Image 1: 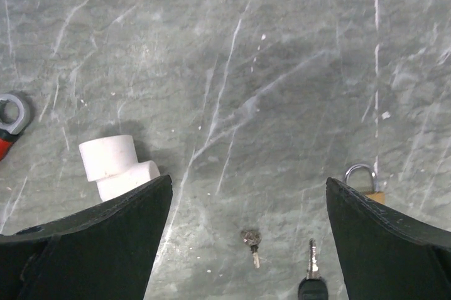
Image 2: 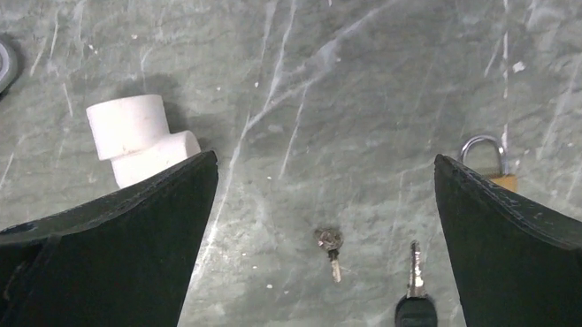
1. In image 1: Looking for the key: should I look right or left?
right
